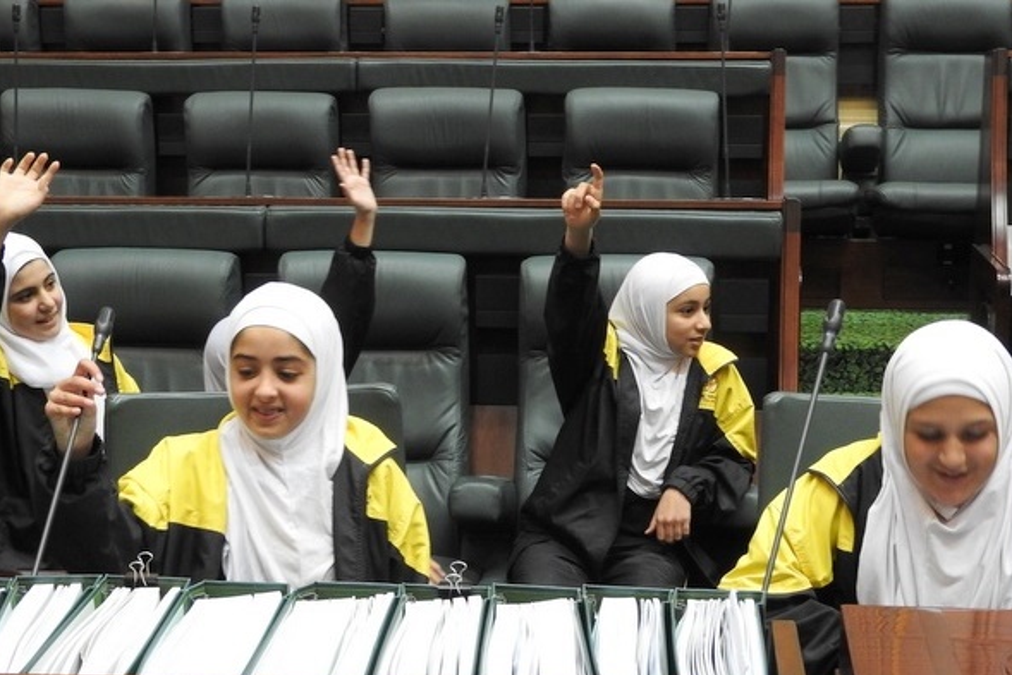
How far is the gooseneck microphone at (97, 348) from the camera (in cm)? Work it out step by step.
Edges: (107, 307), (37, 575)
True size across the view ≈ 35.1 cm
Size in pixels = sqrt((107 - 37)^2 + (575 - 307)^2) = 277 px
Focal length ≈ 1630 px
Depth = focal length * true size / size in pixels = 1630 * 35.1 / 277 = 206.5 cm
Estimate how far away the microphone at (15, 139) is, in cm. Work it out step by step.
Edges: (16, 2), (15, 166)
True size across the view ≈ 39.3 cm
Size in pixels = sqrt((16 - 15)^2 + (166 - 2)^2) = 164 px
Depth = focal length * true size / size in pixels = 1630 * 39.3 / 164 = 390.6 cm
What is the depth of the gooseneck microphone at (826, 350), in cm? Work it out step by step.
Edges: (836, 298), (763, 604)
True size across the view ≈ 40.0 cm
Size in pixels = sqrt((836 - 763)^2 + (604 - 298)^2) = 315 px
Depth = focal length * true size / size in pixels = 1630 * 40.0 / 315 = 207.0 cm
